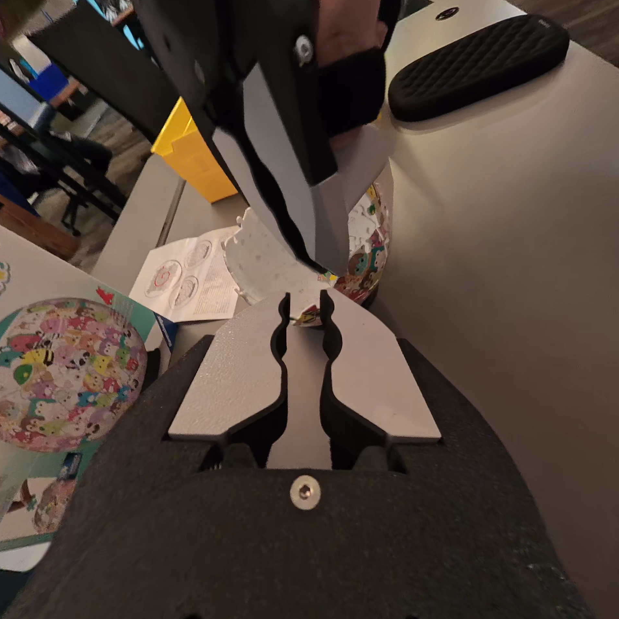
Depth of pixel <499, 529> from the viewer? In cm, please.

4.8 centimetres

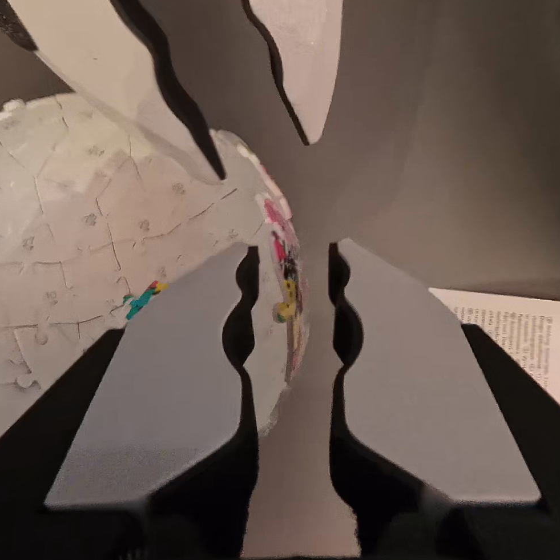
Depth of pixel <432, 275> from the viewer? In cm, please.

21.6 centimetres

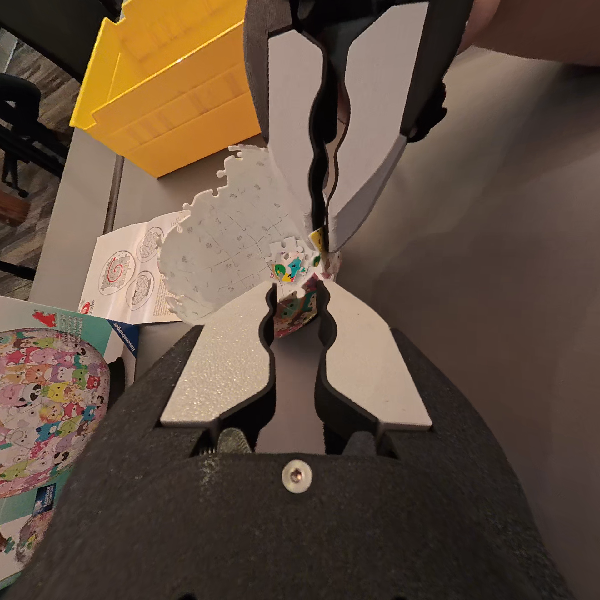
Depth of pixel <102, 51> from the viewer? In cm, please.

33.7 centimetres

